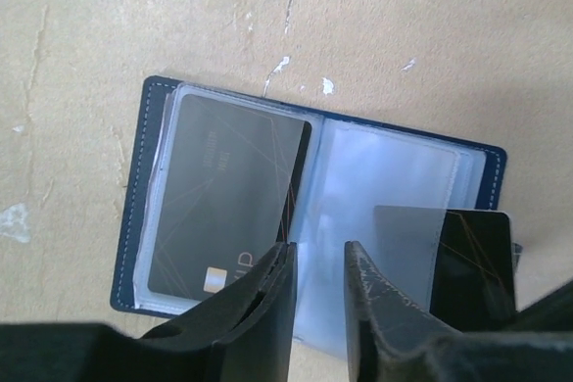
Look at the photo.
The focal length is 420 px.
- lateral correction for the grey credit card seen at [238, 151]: Left.
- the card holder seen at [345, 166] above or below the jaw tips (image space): Above.
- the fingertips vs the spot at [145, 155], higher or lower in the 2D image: Lower.
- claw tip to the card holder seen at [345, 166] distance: 4.3 centimetres.
